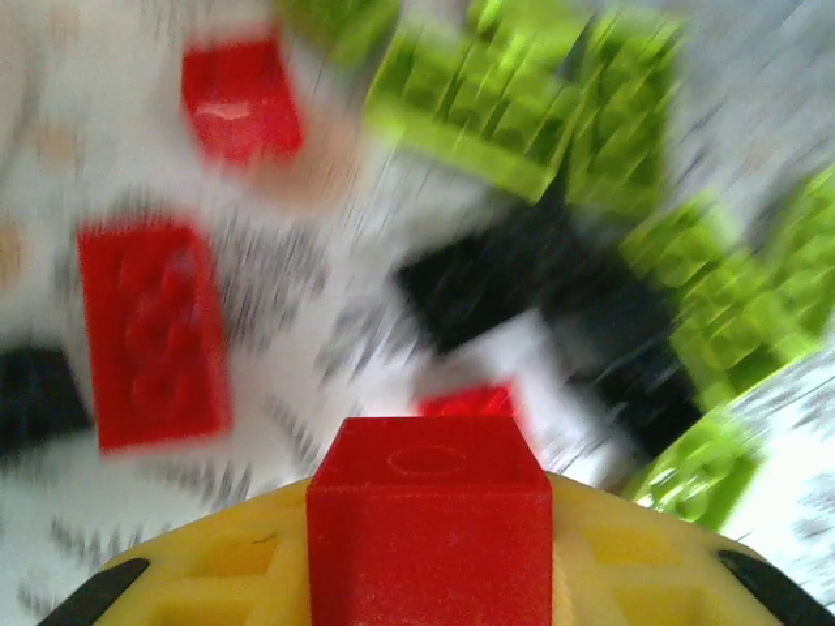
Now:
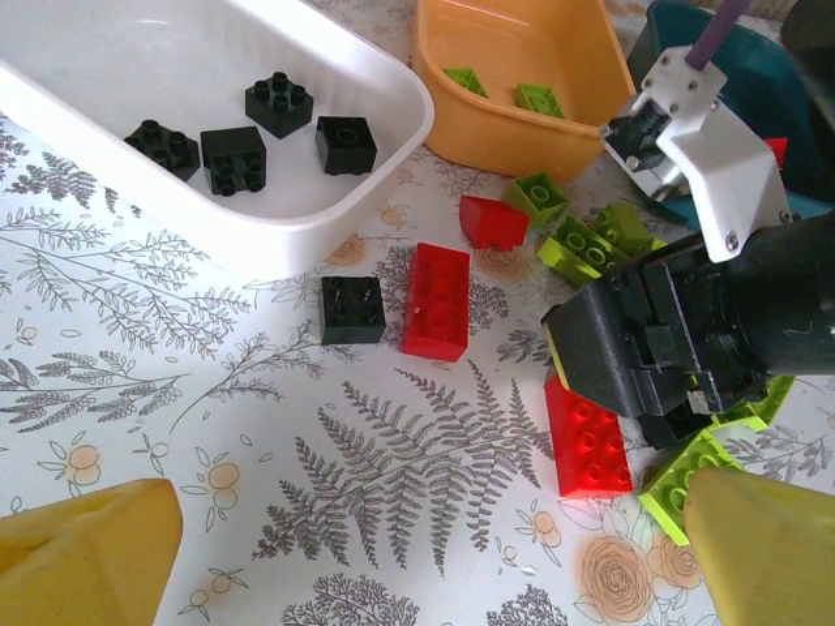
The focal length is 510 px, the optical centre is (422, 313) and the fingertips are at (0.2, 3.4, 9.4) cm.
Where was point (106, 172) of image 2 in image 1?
out of view
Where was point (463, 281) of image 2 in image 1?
[195, 273]
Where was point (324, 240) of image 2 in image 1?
out of view
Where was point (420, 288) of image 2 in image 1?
[106, 328]
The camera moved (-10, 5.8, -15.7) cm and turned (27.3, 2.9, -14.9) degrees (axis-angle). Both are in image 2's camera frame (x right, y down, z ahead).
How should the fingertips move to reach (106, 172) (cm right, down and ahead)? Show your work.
Match in image 1: out of view, so can't triangulate
Depth ≈ 25.7 cm
Right of the camera ≈ -16.1 cm
Down from the camera ≈ -7.2 cm
From the fingertips = (right, down, depth) - fingertips = (-16.1, -7.2, 25.7) - (0.2, 3.4, 9.4) = (-16.3, -10.6, 16.3) cm
Would the fingertips close on that exact spot? no
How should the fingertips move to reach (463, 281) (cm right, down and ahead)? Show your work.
Match in image 1: (195, 273)
Lens distortion: small
Corrected for the turn = (195, 273) rotated by (-27.3, -2.9, 14.9) degrees = (137, 458)
Shift in x = 137 - 463 = -326 px
Pixels from centre = 137 - 422 = -285 px
Depth = (focal length * move right - pixels from centre * move ahead) / shift = (510 * (-10) - (-285) * (-15.7)) / (-326) = (-5100 - 4474.5) / (-326) = -9574.5 / (-326) = 29.4 cm
Right of the camera = (x - centre x) * depth / focal length = (463 - 422) * 29.4 / 510 = 2.4 cm
Down from the camera = (y - centre y) * depth / focal length = (281 - 313) * 29.4 / 510 = -1.8 cm
From the fingertips = (right, down, depth) - fingertips = (2.4, -1.8, 29.4) - (0.2, 3.4, 9.4) = (2.2, -5.2, 20.0) cm
Would the fingertips close on that exact spot? no
